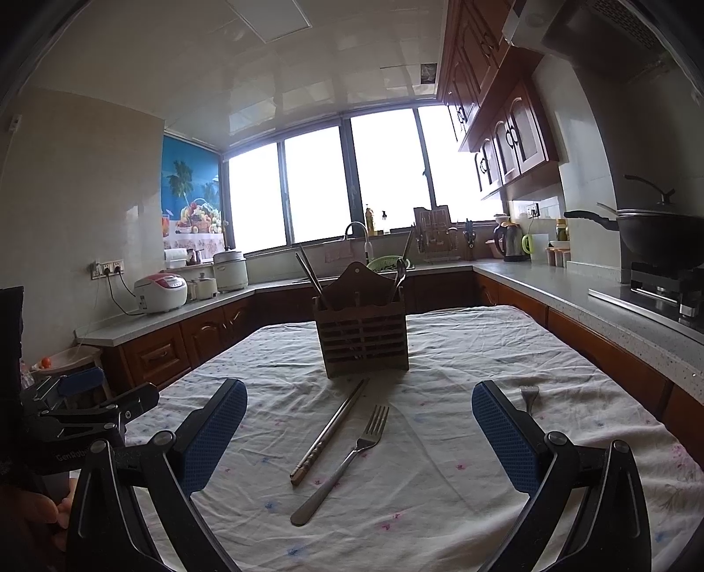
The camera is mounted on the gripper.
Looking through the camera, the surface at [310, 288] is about 1.69 meters away.
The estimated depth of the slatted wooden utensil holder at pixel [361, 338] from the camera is 0.44 meters.
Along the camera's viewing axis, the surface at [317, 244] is 2.21 meters out.
